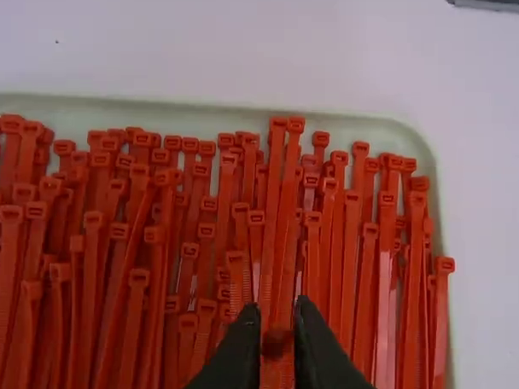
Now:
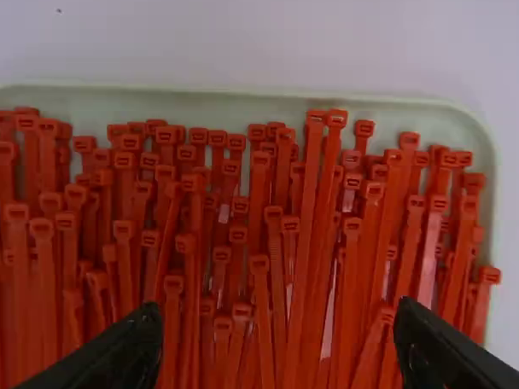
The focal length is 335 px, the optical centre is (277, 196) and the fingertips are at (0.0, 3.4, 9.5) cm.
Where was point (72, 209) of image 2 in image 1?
[45, 200]
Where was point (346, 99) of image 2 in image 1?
[304, 112]
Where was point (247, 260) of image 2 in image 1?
[215, 255]
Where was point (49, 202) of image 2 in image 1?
[22, 192]
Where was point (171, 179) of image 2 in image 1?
[144, 176]
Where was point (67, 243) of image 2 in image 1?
[35, 232]
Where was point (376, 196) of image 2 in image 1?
[332, 191]
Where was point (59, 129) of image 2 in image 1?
[41, 132]
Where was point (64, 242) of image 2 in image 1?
[31, 231]
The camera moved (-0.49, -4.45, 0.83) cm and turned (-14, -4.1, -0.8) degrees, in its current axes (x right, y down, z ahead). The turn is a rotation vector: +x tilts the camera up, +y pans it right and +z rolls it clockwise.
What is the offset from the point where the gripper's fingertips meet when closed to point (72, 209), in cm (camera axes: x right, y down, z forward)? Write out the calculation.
Same point in image 1: (45, 200)
Lens distortion: small
Without the rotation = (45, 200) rotated by (14, 4.1, 0.8) degrees = (74, 115)
Parallax in y = 115 − 209 = -94 px
Pixels from centre = 115 − 196 = -81 px
Depth = (focal length × move down − pixels from centre × move ahead) ÷ parallax = (335 × (-4.45) − (-81) × 0.83) ÷ (-94) = (-1490.75 − (-67.23)) ÷ (-94) = -1423.52 ÷ (-94) = 15.1 cm
Right of the camera ≈ -9.4 cm
Down from the camera ≈ 0.6 cm
Offset = (right, down, depth) − fingertips = (-9.4, 0.6, 15.1) − (0.0, 3.4, 9.5) = (-9.4, -2.8, 5.6) cm
Is that point where the fingertips would close? no
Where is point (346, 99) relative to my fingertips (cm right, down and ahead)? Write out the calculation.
Same point in image 1: (304, 112)
Lens distortion: small
Without the rotation = (304, 112) rotated by (14, 4.1, 0.8) degrees = (334, 17)
Parallax in y = 17 − 99 = -82 px
Pixels from centre = 17 − 196 = -179 px
Depth = (focal length × move down − pixels from centre × move ahead) ÷ parallax = (335 × (-4.45) − (-179) × 0.83) ÷ (-82) = (-1490.75 − (-148.57)) ÷ (-82) = -1342.18 ÷ (-82) = 16.4 cm
Right of the camera = (x − centre x) × depth ÷ focal length = (346 − 277) × 16.4 ÷ 335 = 3.4 cm
Down from the camera = (y − centre y) × depth ÷ focal length = (99 − 196) × 16.4 ÷ 335 = -4.7 cm
Offset = (right, down, depth) − fingertips = (3.4, -4.7, 16.4) − (0.0, 3.4, 9.5) = (3.4, -8.1, 6.9) cm
Is that point where the fingertips would close? no
